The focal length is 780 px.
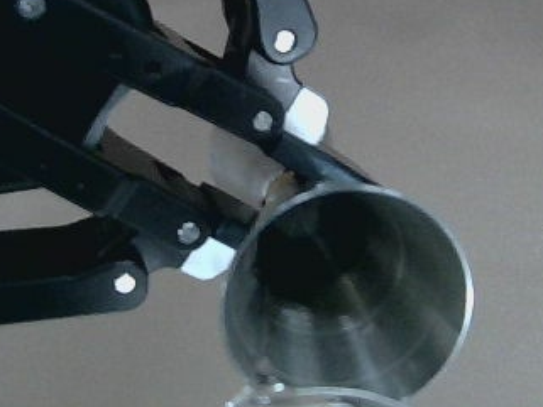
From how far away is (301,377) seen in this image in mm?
167

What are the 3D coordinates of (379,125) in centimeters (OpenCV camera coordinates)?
(5.1, -3.7, 37.1)

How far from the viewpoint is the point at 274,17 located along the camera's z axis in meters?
0.168

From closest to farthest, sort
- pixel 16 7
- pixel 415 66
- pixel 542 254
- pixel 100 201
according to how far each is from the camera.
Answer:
pixel 16 7 → pixel 100 201 → pixel 415 66 → pixel 542 254

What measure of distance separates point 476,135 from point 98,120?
0.250m

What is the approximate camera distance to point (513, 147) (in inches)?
14.69

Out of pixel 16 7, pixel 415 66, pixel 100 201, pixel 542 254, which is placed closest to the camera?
pixel 16 7

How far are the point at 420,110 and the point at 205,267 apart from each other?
21.1 cm

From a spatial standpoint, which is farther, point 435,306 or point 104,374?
point 104,374

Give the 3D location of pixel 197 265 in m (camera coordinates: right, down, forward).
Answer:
(-0.018, 0.015, 0.184)

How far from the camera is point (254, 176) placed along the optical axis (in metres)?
0.189

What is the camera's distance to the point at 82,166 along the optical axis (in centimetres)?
16.2

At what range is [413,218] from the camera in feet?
0.520

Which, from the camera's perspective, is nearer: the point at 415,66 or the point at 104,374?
the point at 415,66

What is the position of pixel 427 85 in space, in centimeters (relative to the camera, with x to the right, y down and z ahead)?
(7.3, -5.5, 36.6)

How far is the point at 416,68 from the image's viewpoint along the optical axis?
0.363 metres

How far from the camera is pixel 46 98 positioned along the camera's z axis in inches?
6.11

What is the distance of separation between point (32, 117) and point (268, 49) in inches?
2.05

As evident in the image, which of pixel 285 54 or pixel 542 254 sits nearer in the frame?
pixel 285 54

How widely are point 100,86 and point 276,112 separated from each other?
0.130 ft

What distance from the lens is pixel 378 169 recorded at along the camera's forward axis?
1.239 feet

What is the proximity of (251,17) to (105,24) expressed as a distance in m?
0.032

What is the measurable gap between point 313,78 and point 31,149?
224mm
